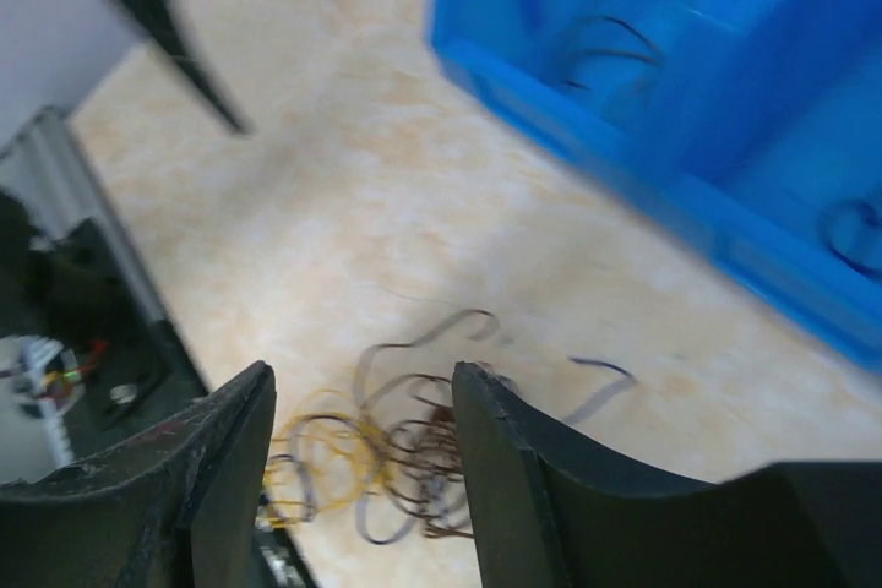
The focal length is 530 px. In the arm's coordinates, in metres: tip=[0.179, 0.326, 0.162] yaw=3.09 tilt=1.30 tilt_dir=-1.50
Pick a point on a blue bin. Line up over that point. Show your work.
Blue bin: at (717, 103)
Where the gripper would land: (489, 442)
Gap right in the picture ~ 0.118 m
Gap up in the picture ~ 0.105 m
Picture right, in the arm's axes = (cos(yaw), sin(yaw)) = (cos(3.09), sin(3.09)) = (-0.999, 0.052)
Picture up, in the arm's axes = (-sin(yaw), cos(yaw)) = (-0.052, -0.999)
Move = gap right * picture right + gap up * picture up = 0.118 * (-0.999, 0.052) + 0.105 * (-0.052, -0.999) = (-0.123, -0.099) m
New position = tip + move = (0.179, 0.326) + (-0.123, -0.099) = (0.056, 0.227) m
Distance to move = sqrt((-0.123)**2 + (-0.099)**2) = 0.158 m
Lined up before the move (within 0.02 m)? 0.158 >= 0.02, so no
